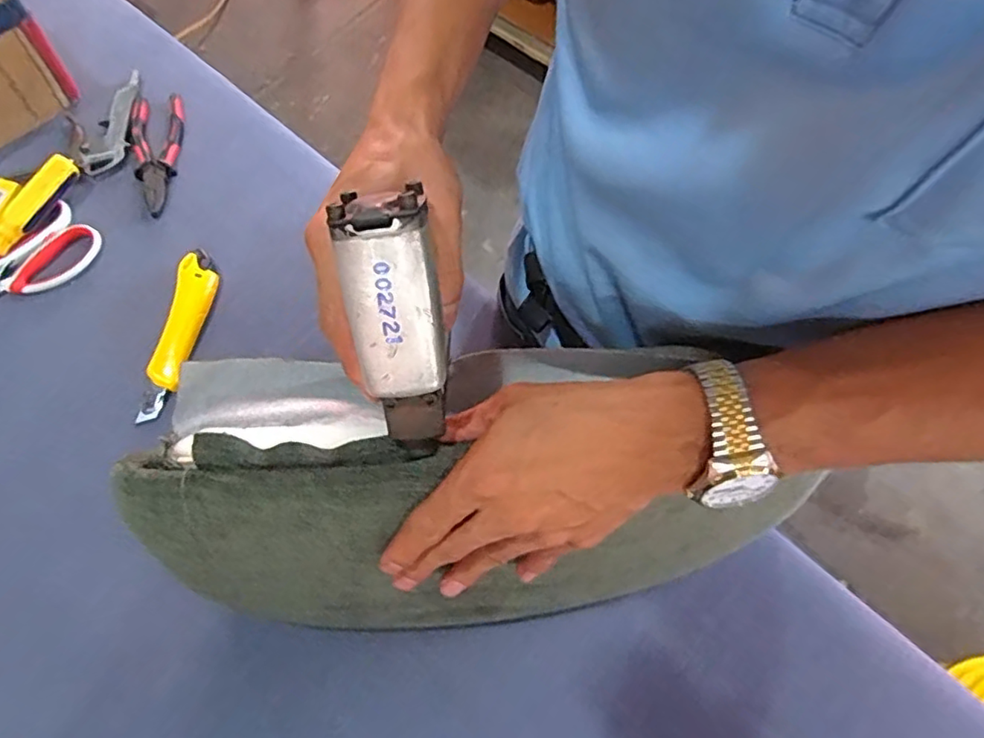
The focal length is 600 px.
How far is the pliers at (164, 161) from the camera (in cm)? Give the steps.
Edges: (170, 94), (160, 216)
Actual span across the line of sight ≈ 12.6 cm
Span in pixels = √((170 - 160)² + (216 - 94)²) = 122 px
Depth = focal length · actual span / span in pixels = 600 · 12.6 / 122 = 62.0 cm
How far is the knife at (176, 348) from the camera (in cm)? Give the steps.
Edges: (203, 251), (149, 422)
Actual span across the line of sight ≈ 16.3 cm
Span in pixels = √((203 - 149)² + (422 - 251)²) = 179 px
Depth = focal length · actual span / span in pixels = 600 · 16.3 / 179 = 54.6 cm
